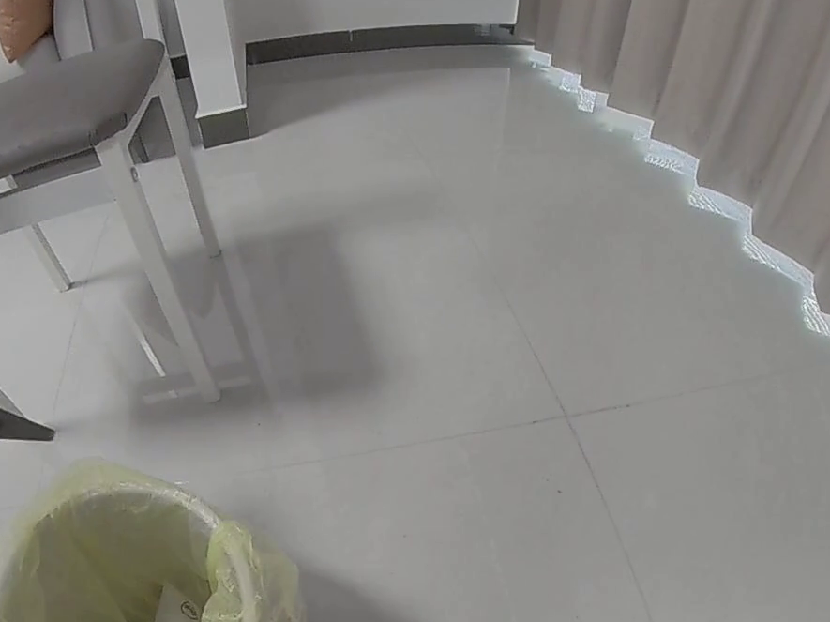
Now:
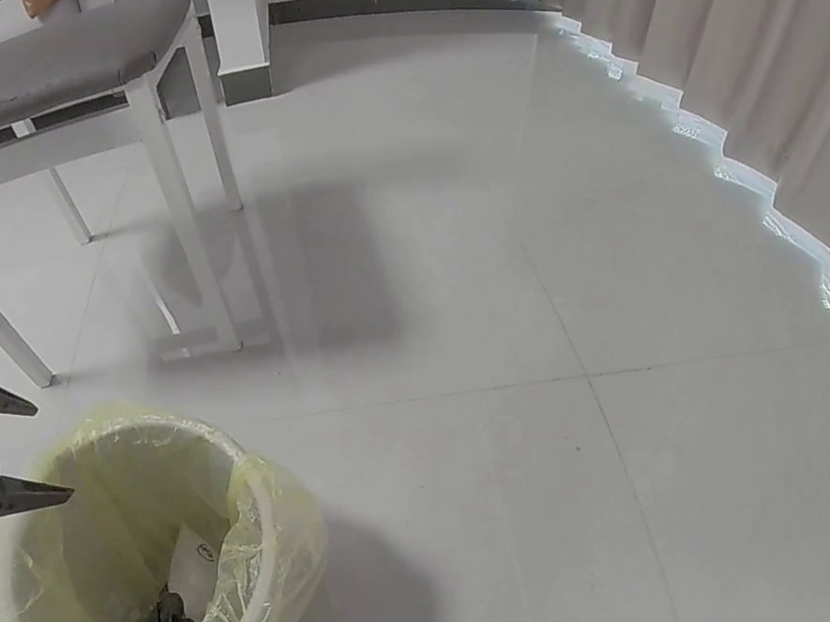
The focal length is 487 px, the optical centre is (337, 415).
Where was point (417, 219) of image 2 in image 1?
[395, 262]
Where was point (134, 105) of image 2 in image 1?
[106, 165]
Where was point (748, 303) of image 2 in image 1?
[726, 332]
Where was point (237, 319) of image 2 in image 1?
[218, 366]
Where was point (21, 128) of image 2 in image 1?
[1, 183]
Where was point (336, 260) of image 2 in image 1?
[314, 306]
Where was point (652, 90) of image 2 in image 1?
[622, 121]
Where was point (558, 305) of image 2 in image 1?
[536, 345]
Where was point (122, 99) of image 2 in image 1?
[95, 159]
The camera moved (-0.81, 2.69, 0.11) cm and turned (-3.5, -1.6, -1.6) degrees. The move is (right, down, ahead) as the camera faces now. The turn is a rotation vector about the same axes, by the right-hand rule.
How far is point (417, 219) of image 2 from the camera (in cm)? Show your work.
Match in image 1: (395, 262)
Lens distortion: too large to triangulate
Estimated depth: about 86.4 cm
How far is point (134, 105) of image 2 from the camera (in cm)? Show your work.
Match in image 1: (106, 165)
Lens distortion: too large to triangulate
Estimated depth: about 40.5 cm
